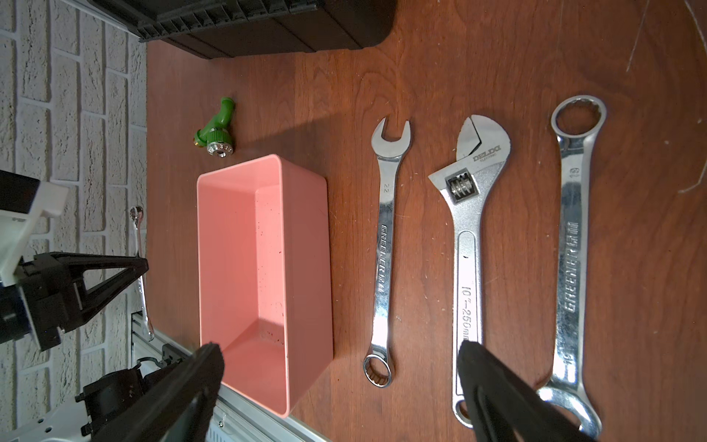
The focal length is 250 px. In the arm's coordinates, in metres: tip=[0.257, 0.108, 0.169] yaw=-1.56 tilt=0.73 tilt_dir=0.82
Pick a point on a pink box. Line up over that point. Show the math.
Pink box: at (261, 200)
Spot straight below the gripper: (440, 279)
Offset right in the picture: about -0.253 m
Offset up in the picture: about 0.079 m
Picture right, in the arm's axes = (cos(yaw), sin(yaw)) = (cos(-1.56), sin(-1.56)) = (0.011, -1.000)
Picture up, in the arm's axes = (-sin(yaw), cos(yaw)) = (1.000, 0.011)
Move = offset right * picture right + offset up * picture up = -0.253 * (0.011, -1.000) + 0.079 * (1.000, 0.011) = (0.076, 0.254) m
New position = tip + move = (0.257, 0.108) + (0.076, 0.254) = (0.333, 0.362) m
Length of the move = sqrt(0.076^2 + 0.254^2) = 0.265 m
Already lined up (within 0.02 m)? 0.265 >= 0.02, so no
